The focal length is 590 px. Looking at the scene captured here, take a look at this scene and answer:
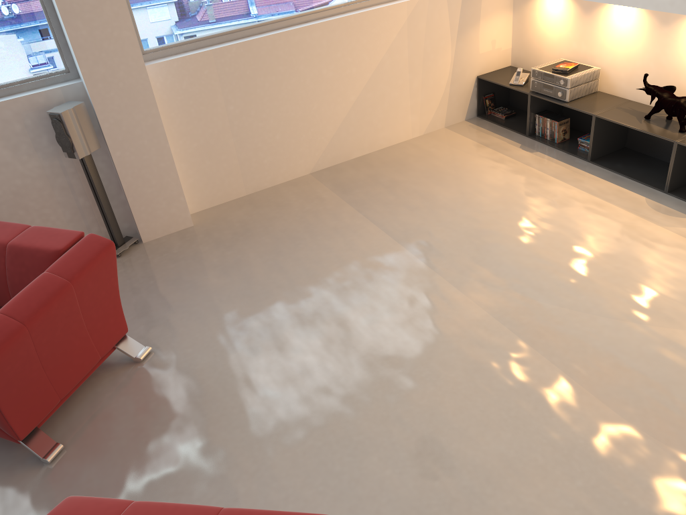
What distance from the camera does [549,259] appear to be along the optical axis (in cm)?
373

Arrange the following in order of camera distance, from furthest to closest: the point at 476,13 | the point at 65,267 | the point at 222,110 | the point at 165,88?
the point at 476,13 → the point at 222,110 → the point at 165,88 → the point at 65,267

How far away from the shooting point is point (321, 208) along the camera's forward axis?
463 cm

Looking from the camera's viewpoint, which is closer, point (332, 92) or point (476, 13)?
point (332, 92)

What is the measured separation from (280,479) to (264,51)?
318cm

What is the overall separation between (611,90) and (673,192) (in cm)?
109

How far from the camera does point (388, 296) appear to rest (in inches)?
142

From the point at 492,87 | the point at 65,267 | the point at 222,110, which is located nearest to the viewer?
the point at 65,267

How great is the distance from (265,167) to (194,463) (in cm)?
277

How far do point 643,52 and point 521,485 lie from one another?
349 cm

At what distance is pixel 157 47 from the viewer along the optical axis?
14.0 ft

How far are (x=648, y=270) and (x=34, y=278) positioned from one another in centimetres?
347

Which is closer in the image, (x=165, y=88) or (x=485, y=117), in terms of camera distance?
(x=165, y=88)

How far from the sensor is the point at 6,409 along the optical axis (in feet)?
8.91

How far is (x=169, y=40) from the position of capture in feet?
14.0

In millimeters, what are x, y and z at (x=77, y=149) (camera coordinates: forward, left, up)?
(3919, 1752, 714)

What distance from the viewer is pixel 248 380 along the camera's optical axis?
10.4ft

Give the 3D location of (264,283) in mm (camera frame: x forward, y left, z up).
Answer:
(3886, 515, -169)

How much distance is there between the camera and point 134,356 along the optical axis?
3.38 meters

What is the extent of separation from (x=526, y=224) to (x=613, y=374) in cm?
144

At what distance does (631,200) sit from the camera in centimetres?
419

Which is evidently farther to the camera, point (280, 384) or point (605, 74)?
point (605, 74)

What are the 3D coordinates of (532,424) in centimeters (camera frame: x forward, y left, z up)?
(271, -86, -76)
